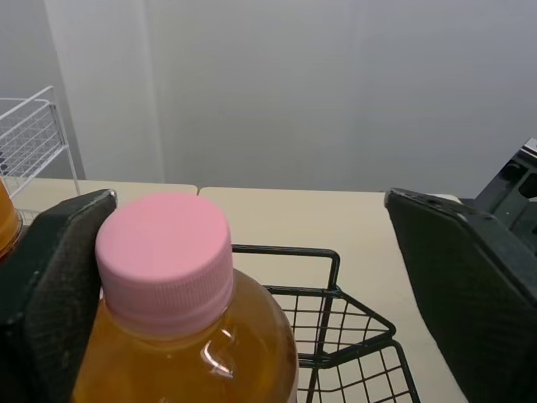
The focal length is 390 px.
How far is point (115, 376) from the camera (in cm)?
8.7
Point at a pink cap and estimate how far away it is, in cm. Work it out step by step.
Position in the image: (164, 255)
Endpoints: (159, 194), (170, 335)
Apparent size = sqrt((170 - 159)^2 + (335 - 194)^2) = 141 px
Real size: about 2.9 cm
Distance = focal length * real size / apparent size = 390 * 2.9 / 141 = 8.0 cm
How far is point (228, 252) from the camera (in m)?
0.080
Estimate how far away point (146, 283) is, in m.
0.070
